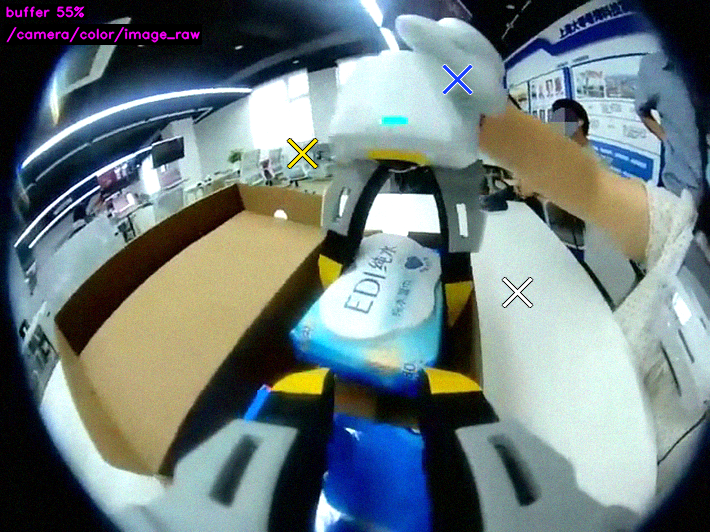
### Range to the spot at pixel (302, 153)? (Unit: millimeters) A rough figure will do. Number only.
3573

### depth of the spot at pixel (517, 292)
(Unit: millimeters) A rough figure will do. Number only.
294

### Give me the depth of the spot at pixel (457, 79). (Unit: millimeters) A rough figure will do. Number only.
69

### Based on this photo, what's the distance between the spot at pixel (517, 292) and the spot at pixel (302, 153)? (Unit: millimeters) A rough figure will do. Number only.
4113

